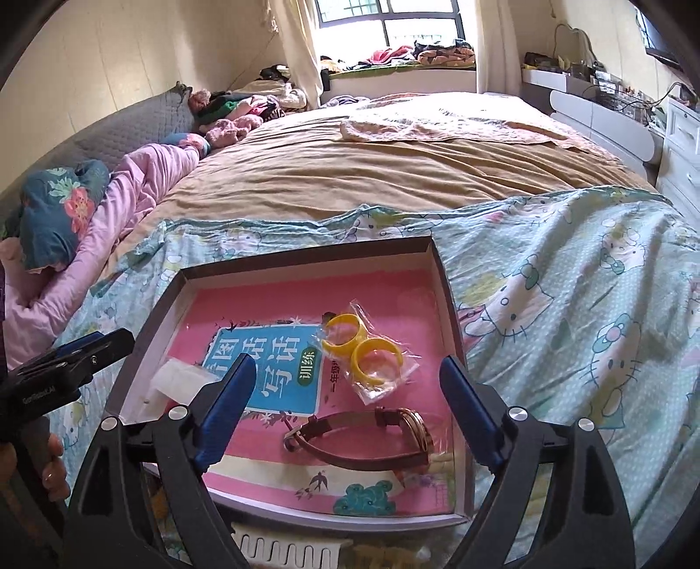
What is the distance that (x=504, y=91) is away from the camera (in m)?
1.659

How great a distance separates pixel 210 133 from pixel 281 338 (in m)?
1.563

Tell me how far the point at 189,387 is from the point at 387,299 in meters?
0.191

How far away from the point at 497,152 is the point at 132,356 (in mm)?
673

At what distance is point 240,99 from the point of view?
1552 mm

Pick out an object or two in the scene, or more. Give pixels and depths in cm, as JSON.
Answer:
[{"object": "brown-strap watch", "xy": [372, 441], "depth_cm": 15.3}]

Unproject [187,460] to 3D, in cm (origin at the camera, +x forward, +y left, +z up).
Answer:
(5.0, 4.2, -4.5)

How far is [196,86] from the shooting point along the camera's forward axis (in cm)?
158.2

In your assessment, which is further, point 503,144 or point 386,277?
point 503,144

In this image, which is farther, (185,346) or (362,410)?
(185,346)

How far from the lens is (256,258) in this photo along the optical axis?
0.897ft

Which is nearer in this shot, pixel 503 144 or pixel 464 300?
pixel 464 300

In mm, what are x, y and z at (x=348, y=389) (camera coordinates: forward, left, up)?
(183, -1, -73)

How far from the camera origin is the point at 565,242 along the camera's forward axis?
0.223m

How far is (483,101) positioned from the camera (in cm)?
90.5

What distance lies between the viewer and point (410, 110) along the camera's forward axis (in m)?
0.851

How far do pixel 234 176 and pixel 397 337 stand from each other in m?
0.679

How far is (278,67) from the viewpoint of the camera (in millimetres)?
1856
